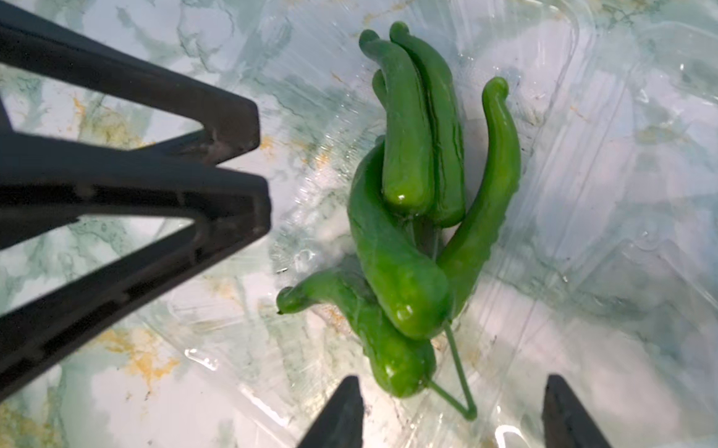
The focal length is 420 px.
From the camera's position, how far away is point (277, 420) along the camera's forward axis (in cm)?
21.7

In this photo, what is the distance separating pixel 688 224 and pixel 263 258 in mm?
198

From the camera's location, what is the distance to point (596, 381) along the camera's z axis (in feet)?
0.53

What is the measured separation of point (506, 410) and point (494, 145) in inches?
4.07

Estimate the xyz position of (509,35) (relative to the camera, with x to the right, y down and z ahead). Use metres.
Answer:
(0.075, -0.088, 0.188)

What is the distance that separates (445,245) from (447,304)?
54 mm

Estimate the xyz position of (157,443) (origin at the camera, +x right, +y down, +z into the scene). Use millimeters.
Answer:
(-94, 98, 243)

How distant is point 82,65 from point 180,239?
0.169 ft

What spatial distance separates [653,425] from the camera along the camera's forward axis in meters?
0.15

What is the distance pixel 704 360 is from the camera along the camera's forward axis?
0.14 m

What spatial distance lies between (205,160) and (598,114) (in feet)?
0.52

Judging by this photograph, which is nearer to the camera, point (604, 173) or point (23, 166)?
point (23, 166)

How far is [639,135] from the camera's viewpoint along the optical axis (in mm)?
159

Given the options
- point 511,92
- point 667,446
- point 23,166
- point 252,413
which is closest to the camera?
point 23,166

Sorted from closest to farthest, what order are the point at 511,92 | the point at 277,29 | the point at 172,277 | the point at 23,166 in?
1. the point at 23,166
2. the point at 172,277
3. the point at 511,92
4. the point at 277,29

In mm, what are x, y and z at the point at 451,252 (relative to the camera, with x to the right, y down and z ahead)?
(40, 11, 173)

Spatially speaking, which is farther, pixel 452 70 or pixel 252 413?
pixel 252 413

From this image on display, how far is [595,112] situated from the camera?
6.61 inches

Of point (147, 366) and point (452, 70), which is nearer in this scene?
point (452, 70)

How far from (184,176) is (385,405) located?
141 mm

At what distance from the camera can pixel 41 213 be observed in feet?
0.28

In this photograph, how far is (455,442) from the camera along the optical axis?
182 mm

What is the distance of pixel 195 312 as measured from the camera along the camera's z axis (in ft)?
0.80
